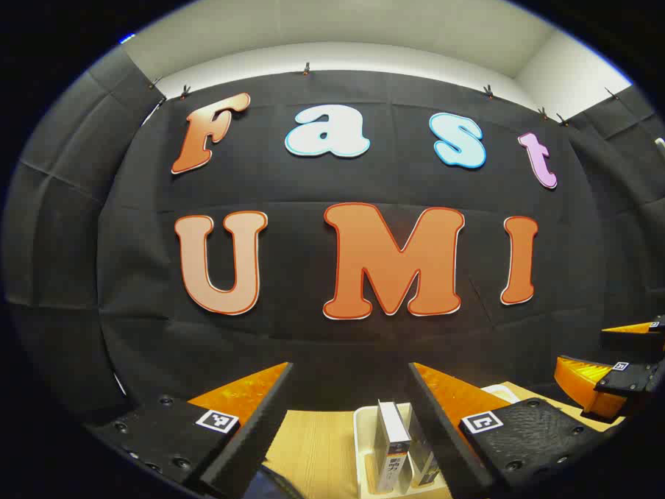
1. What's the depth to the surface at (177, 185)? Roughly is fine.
~0.66 metres
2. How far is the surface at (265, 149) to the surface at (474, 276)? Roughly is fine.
~0.78 metres
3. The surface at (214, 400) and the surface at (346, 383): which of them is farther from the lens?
the surface at (346, 383)
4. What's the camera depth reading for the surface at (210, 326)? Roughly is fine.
~0.63 metres
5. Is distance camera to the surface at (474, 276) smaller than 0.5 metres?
no
